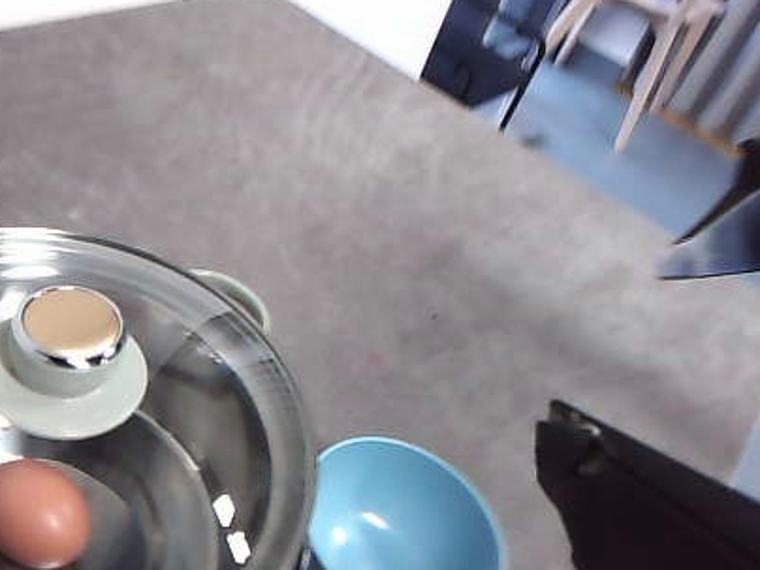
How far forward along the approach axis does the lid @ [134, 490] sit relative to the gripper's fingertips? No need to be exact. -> 11 in
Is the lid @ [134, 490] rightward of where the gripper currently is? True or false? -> false
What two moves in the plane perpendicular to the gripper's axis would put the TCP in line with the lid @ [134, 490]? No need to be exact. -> left by 3 in and down by 8 in
